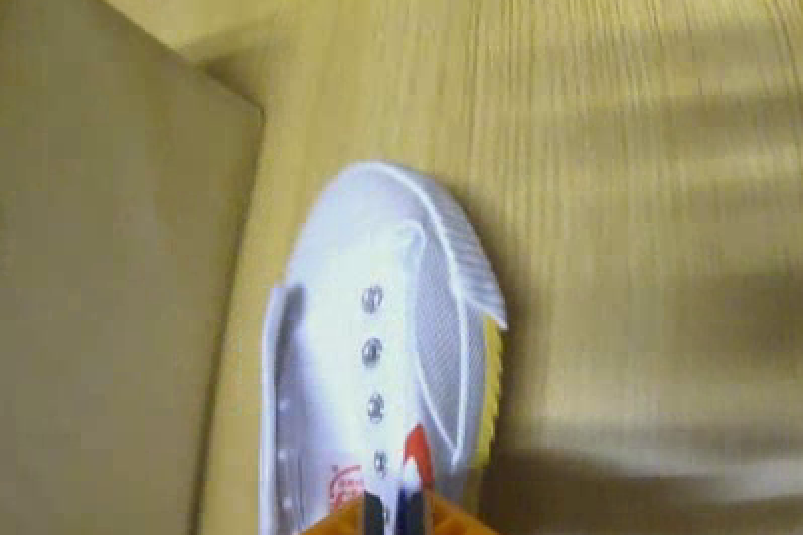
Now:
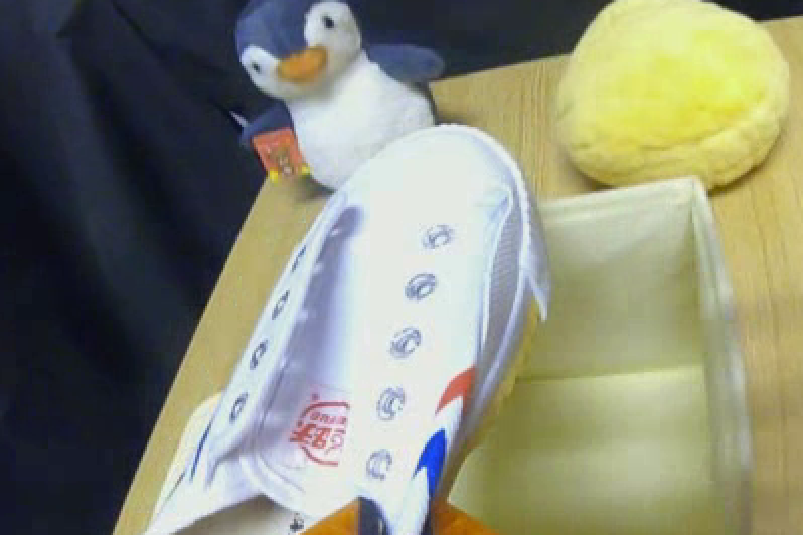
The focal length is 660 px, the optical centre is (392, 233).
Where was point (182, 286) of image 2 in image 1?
hidden
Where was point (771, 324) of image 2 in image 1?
[326, 62]
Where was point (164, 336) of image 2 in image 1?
hidden
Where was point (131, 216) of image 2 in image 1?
out of view
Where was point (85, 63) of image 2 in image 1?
out of view
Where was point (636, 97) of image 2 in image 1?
out of view
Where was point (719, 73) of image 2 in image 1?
out of view
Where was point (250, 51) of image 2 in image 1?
out of view
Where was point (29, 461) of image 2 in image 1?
out of view
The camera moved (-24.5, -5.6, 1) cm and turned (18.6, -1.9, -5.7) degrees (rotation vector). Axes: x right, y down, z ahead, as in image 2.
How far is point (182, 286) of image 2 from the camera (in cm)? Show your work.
In image 1: hidden, so can't triangulate
Depth by eye ≈ 95.9 cm
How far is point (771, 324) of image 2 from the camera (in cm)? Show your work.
In image 1: (326, 62)
Lens distortion: too large to triangulate
Depth by eye ≈ 34.4 cm
